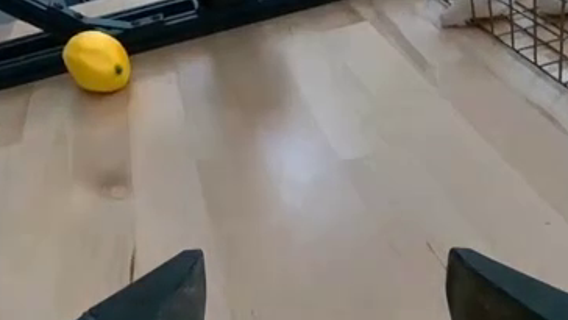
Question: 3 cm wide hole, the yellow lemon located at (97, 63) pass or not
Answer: nope

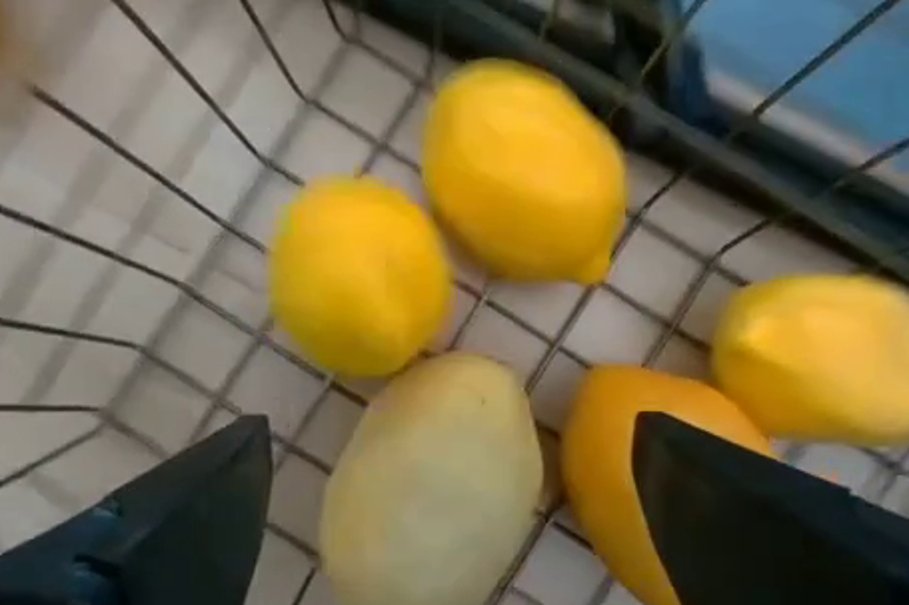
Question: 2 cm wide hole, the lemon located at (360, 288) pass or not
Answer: nope

